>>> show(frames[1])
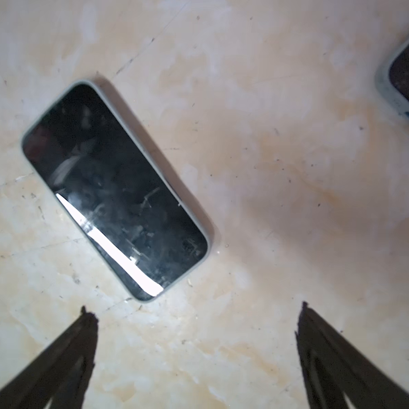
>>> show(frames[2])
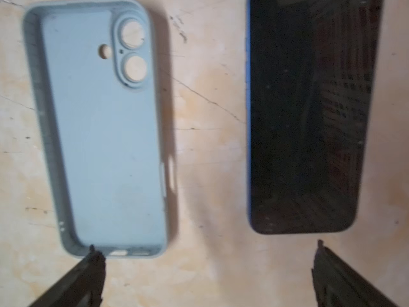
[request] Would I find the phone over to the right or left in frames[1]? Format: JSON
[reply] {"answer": "left"}
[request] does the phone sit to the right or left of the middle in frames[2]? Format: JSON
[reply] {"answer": "right"}
